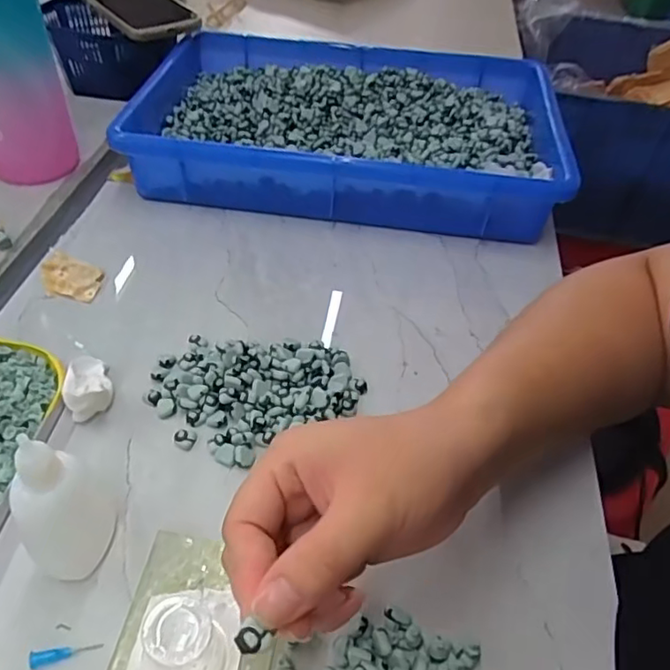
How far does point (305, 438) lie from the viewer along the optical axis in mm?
229

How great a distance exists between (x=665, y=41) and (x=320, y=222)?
101.6 cm

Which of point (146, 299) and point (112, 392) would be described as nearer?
point (112, 392)

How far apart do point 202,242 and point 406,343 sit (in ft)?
0.62

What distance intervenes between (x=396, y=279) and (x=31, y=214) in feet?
1.00

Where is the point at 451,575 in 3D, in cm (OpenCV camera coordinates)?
(5.8, 12.2, 29.3)

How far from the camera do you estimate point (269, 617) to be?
7.55 inches

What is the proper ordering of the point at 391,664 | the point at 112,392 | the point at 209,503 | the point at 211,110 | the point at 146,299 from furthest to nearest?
the point at 211,110 → the point at 146,299 → the point at 112,392 → the point at 209,503 → the point at 391,664

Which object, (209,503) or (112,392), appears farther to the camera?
(112,392)

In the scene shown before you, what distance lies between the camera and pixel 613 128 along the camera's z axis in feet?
2.91

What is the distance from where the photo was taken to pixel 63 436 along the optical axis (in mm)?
332

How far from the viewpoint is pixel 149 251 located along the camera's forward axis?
45.8cm

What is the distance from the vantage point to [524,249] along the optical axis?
1.628 ft

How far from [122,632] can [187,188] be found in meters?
0.35

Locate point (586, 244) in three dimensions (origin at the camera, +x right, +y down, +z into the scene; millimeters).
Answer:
(424, -152, 1021)

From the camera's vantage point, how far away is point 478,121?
560 mm

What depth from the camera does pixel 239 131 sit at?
561 millimetres

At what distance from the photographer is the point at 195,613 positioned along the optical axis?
23.2cm

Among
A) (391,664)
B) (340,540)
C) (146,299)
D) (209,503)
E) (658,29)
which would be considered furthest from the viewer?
(658,29)

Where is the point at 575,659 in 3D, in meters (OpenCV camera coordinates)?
(0.110, 0.150, 0.268)

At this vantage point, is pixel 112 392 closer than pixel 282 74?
Yes

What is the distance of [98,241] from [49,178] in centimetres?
10.9

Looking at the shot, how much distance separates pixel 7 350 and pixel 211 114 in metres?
0.30
